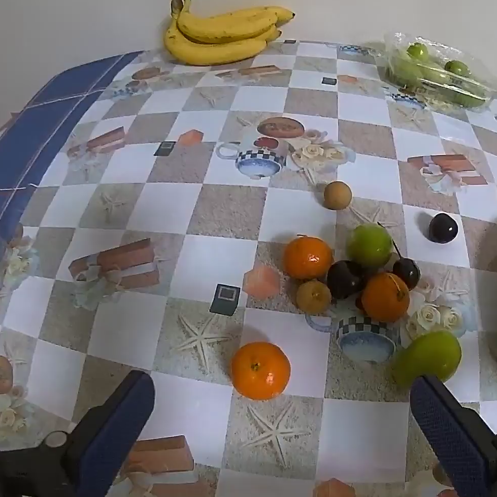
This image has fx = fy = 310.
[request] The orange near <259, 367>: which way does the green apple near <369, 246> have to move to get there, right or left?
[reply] left
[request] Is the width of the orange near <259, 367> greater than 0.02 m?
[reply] yep
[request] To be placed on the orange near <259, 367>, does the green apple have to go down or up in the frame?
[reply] down
